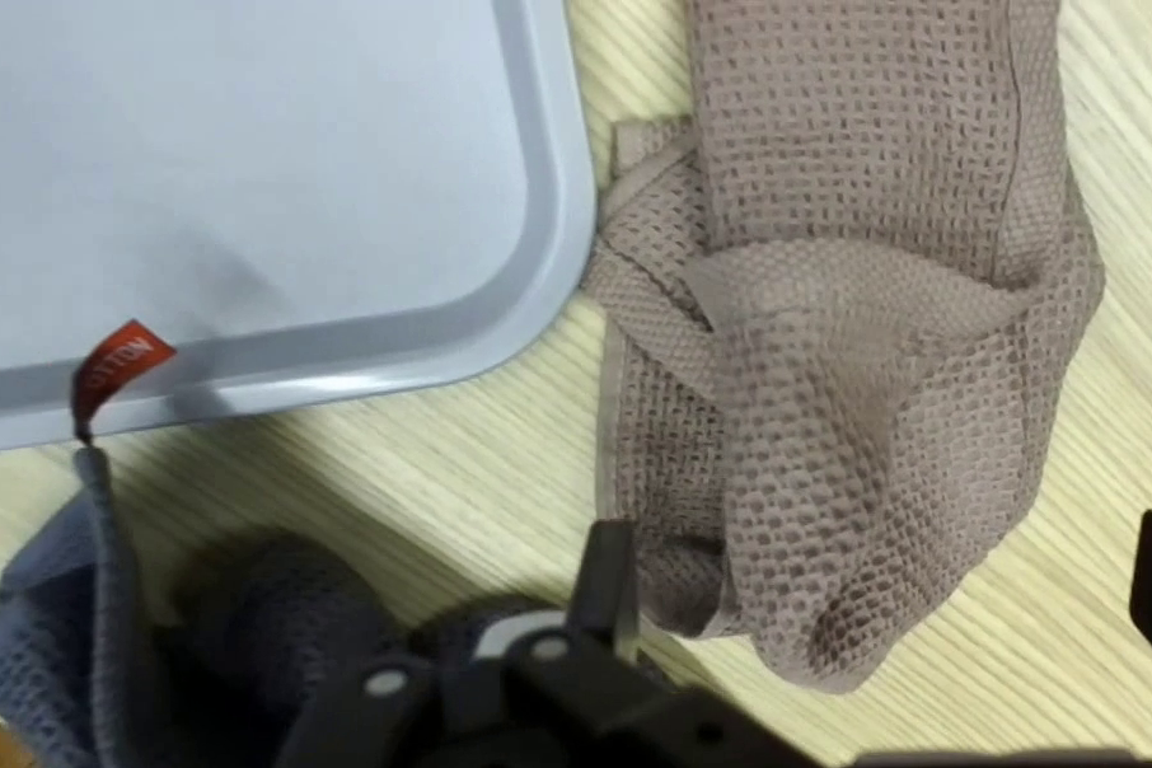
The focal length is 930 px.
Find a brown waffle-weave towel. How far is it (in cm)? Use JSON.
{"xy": [847, 275], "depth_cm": 22.4}
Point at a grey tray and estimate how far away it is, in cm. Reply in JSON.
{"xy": [276, 176], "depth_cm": 26.1}
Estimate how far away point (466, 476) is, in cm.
30.1
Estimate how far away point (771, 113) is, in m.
0.235
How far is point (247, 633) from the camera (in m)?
0.273
